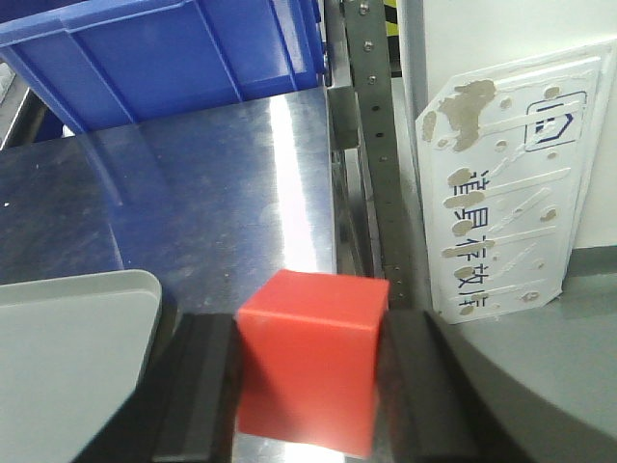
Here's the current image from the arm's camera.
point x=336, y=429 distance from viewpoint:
117 millimeters
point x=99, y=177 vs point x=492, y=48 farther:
point x=492, y=48
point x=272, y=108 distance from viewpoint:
520 millimeters
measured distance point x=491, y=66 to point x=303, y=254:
537 millimeters
